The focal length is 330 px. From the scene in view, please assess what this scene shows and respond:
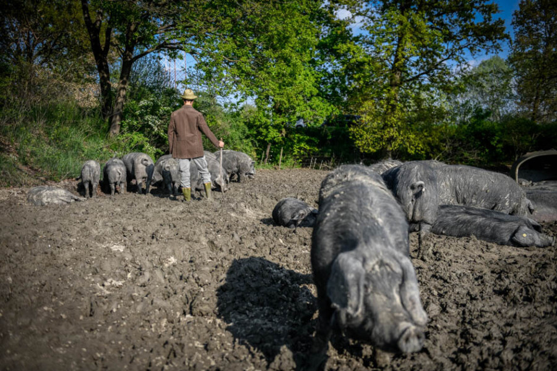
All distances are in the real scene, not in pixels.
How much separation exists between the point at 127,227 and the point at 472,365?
4.71 metres

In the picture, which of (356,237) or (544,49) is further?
(544,49)

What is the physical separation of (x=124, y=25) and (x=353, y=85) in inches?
396

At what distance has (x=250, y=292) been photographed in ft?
11.9

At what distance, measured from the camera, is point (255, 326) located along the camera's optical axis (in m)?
3.06

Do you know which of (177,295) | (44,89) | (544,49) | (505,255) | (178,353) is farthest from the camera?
(544,49)

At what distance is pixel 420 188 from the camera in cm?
475

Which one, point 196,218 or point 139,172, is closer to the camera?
point 196,218

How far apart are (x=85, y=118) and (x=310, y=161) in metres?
12.1

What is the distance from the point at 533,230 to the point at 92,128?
45.3ft

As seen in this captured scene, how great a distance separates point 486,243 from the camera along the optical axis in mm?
5809

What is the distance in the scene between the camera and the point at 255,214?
736 cm

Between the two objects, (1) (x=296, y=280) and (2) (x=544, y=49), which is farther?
(2) (x=544, y=49)

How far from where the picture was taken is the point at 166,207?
6.71 metres

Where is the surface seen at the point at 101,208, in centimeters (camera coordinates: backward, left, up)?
(-639, 345, -44)

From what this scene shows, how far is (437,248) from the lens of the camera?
17.7ft

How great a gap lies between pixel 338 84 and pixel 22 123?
15203mm

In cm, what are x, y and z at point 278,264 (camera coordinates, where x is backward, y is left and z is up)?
(-445, 0, -107)

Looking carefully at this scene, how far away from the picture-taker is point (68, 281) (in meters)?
3.45

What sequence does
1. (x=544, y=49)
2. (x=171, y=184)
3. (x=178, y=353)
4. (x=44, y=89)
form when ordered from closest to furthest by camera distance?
1. (x=178, y=353)
2. (x=171, y=184)
3. (x=44, y=89)
4. (x=544, y=49)

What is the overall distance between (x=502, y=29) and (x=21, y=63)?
1828 centimetres

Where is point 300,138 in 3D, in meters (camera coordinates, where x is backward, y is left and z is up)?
(-19.48, -1.30, 2.77)

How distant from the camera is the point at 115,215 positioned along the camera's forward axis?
5.88 m
